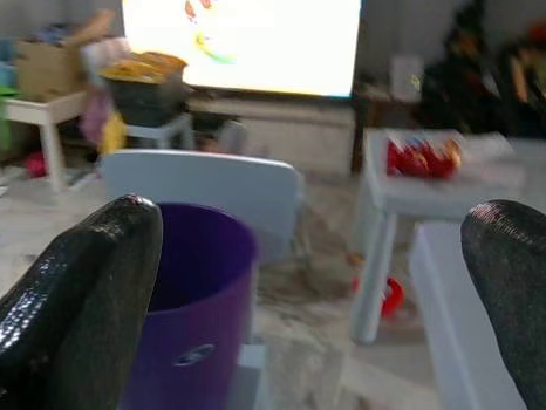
Q: Based on this photo, what's the distance between pixel x=496, y=295 and pixel x=117, y=280 (centimetres)? A rough figure will do. Reply in plain English.
A: The direct distance between pixel x=496, y=295 and pixel x=117, y=280 works out to 7 cm.
Q: Estimate the distance from the camera to pixel x=117, y=280. Report lengths in centimetres. A rough figure will do. Reply in plain English.
A: The distance from the camera to pixel x=117, y=280 is 8 cm.
Q: Distance between pixel x=285, y=218 and pixel x=416, y=179 please
Report lengths in centimetres. A rough figure will do. Reply in plain English.
A: Measured in 3D, the distance from pixel x=285, y=218 to pixel x=416, y=179 is 47 cm.
Q: I want to know how far pixel x=416, y=179 is from the camera. Report lengths in centimetres. A rough figure will do. Reply in plain English.
A: The range from the camera to pixel x=416, y=179 is 119 cm.
Q: Need to know if pixel x=285, y=218 is further from the camera than pixel x=348, y=336. Answer yes or no.
A: no
